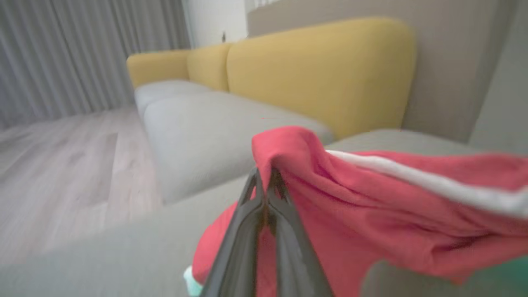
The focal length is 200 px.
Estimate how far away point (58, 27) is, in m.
2.295
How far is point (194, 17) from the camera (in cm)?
263.6
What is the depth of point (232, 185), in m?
0.396
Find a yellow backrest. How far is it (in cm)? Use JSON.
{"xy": [331, 70], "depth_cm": 70.1}
